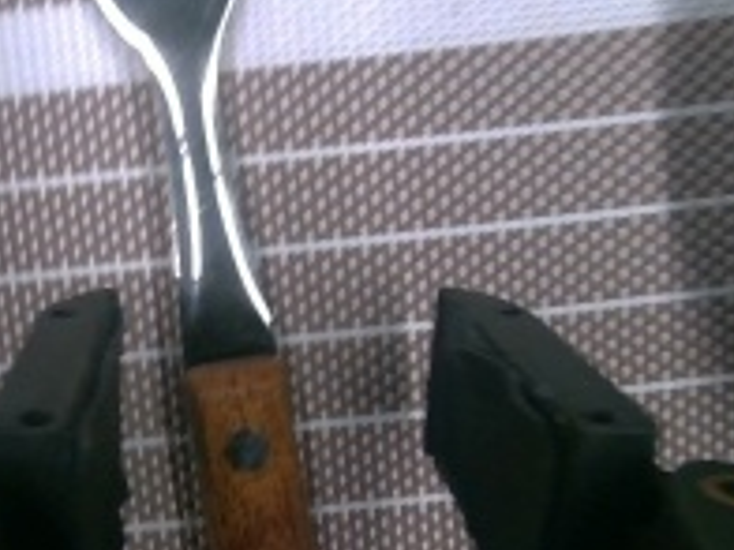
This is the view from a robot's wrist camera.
Q1. which one is more distant the surface at (58, 54) or the surface at (69, 473)
A1. The surface at (58, 54).

Q2. Give me the range from the camera to the surface at (511, 76). (in cm)
A2. Approximately 11.8 centimeters.

Q3. Find the depth of the fork seen at (230, 304). (in cm)
A3. Approximately 11.1 centimeters.

Q4. What is the depth value of the surface at (192, 334)? (in cm)
A4. Approximately 11.0 centimeters.

Q5. Taking 16 centimeters as the threshold, is the surface at (323, 117) beyond it from the camera? Write 1 for yes and 0 for no.
A5. 0

Q6. Estimate how far from the lens the surface at (226, 439) is. (in cm)
A6. Approximately 10.5 centimeters.

